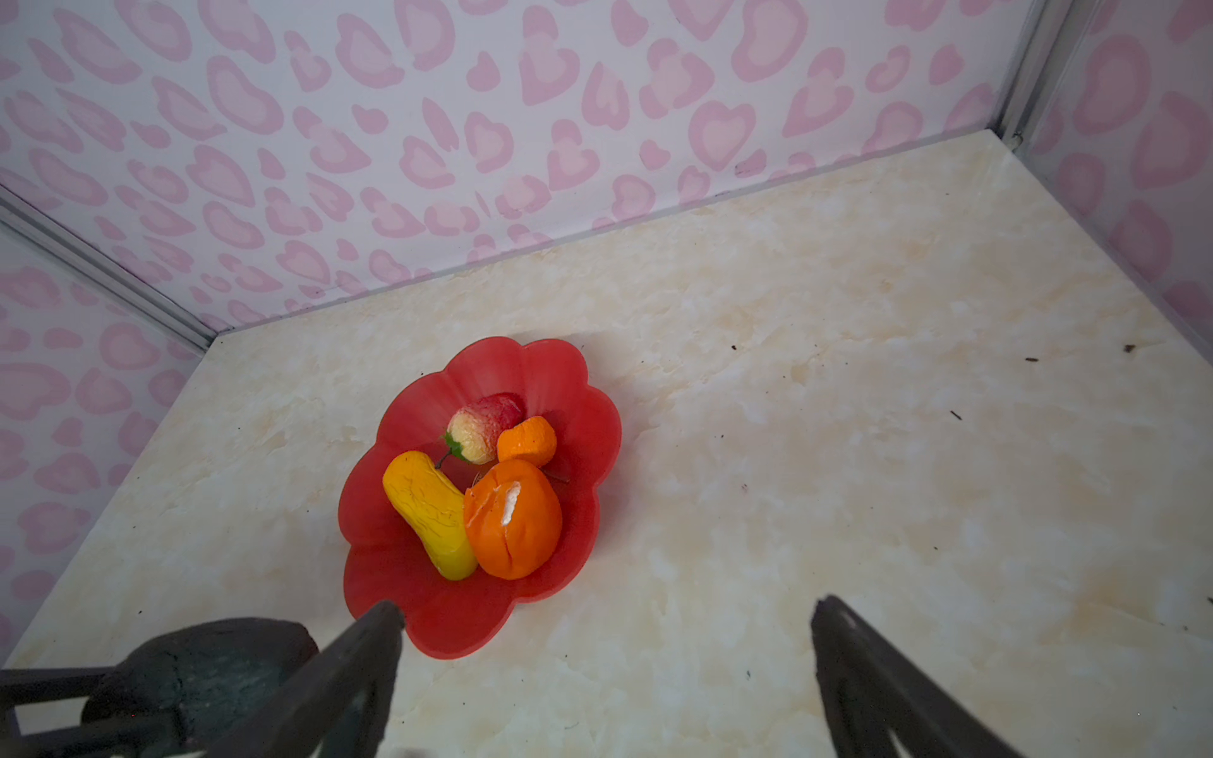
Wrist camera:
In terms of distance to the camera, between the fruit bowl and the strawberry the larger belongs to the strawberry.
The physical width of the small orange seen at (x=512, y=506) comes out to 2.6 inches.
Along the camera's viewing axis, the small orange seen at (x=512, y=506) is 11.6 inches out.
